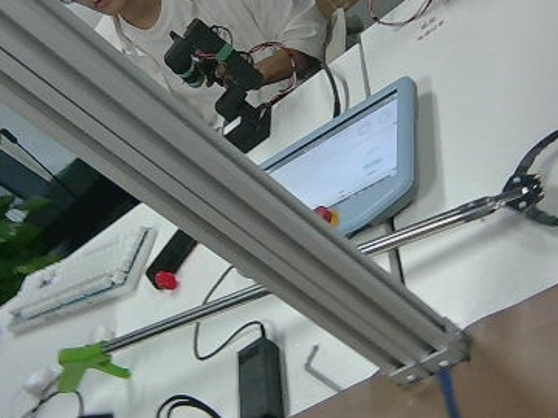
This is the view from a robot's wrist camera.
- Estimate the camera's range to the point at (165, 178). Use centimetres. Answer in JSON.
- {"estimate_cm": 44.5}
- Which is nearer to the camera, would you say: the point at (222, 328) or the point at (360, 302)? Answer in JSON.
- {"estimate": "point at (360, 302)"}
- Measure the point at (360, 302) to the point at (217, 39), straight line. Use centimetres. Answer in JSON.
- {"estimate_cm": 72.6}
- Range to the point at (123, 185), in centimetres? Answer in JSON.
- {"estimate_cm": 45.0}
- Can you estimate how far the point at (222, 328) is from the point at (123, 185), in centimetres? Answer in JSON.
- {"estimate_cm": 53.5}
